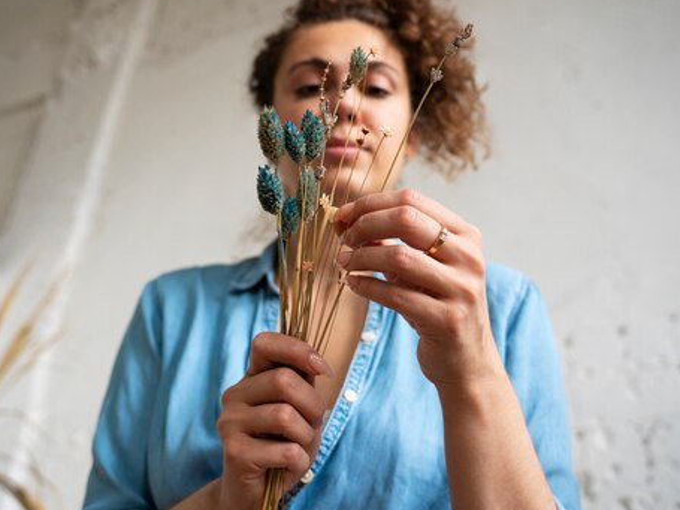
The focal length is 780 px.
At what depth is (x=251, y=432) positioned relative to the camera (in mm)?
606

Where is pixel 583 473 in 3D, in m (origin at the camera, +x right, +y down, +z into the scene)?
(0.37, 0.33, 1.20)

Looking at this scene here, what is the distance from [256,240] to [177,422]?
375mm

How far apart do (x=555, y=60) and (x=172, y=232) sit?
0.94m

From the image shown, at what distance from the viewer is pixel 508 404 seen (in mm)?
652

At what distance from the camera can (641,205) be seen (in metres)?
1.34

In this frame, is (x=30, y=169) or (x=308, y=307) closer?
(x=308, y=307)

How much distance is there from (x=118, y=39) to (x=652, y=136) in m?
1.56

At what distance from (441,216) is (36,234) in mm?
1648

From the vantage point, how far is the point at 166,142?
2022mm

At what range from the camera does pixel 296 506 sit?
78 centimetres

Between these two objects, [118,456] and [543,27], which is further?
[543,27]

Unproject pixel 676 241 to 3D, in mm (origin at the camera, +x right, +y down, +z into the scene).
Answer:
(551, -22, 1286)

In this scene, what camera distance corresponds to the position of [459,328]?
1.99 feet

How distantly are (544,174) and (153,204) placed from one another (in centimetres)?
97

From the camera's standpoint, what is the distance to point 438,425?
0.82 meters

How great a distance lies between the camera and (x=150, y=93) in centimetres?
216

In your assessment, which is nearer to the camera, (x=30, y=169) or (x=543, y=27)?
(x=543, y=27)

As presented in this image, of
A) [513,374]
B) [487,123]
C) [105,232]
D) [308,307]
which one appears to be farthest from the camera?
[105,232]

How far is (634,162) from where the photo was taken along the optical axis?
139cm

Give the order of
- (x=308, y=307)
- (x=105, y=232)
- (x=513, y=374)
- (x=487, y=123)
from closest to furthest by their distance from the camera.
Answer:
(x=308, y=307), (x=513, y=374), (x=487, y=123), (x=105, y=232)

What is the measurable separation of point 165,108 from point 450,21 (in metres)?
1.12

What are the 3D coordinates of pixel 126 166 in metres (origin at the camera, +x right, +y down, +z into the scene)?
(-0.56, -0.23, 2.06)
